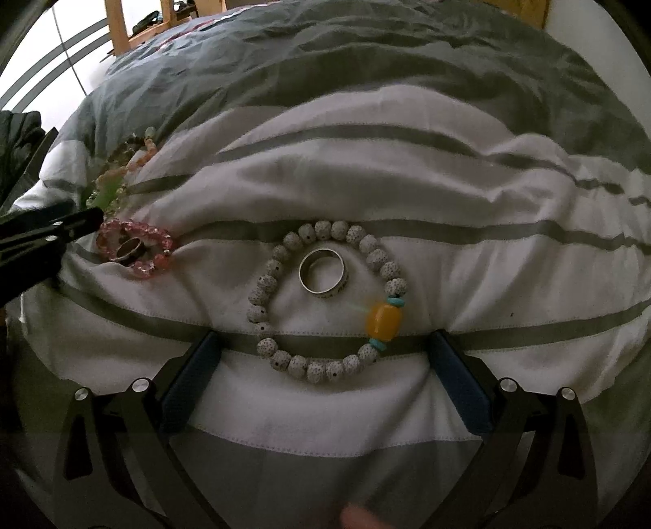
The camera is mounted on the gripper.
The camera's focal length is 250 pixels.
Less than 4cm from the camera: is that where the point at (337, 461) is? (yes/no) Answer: No.
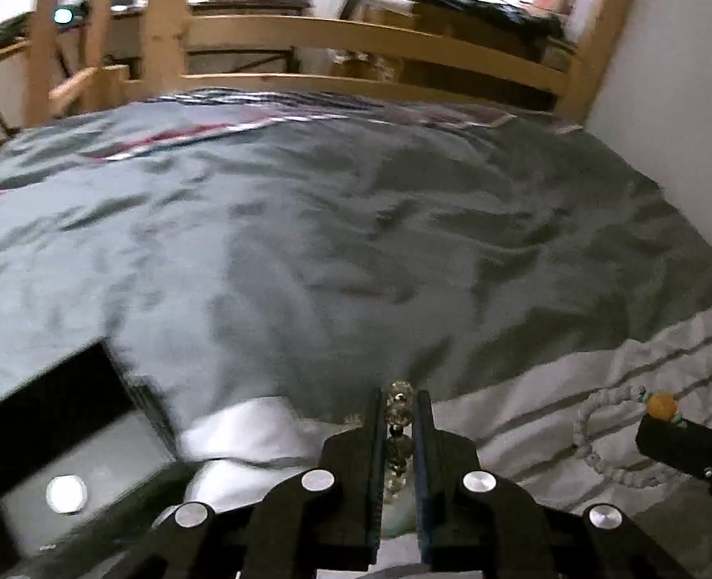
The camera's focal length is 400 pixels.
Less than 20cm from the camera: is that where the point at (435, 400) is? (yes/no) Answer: No.
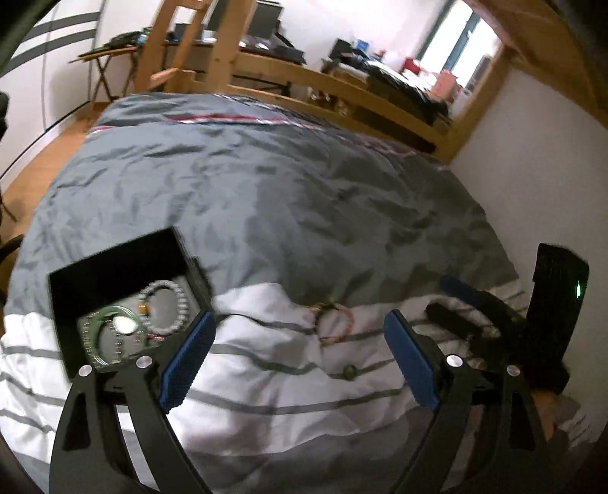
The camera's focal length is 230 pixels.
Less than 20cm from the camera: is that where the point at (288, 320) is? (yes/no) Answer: No.
